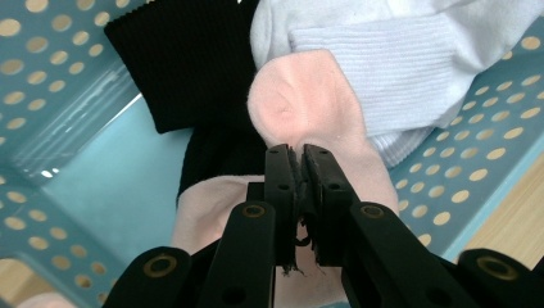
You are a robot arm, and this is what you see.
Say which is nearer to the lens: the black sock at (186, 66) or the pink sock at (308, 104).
the pink sock
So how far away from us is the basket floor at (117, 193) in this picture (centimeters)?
approx. 18.2 cm
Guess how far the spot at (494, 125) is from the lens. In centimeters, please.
approx. 16.1 cm
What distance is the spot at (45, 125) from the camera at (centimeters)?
approx. 17.0 cm
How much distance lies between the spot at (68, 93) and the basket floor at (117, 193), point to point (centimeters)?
approx. 6.8 cm
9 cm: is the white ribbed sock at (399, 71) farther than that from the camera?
yes
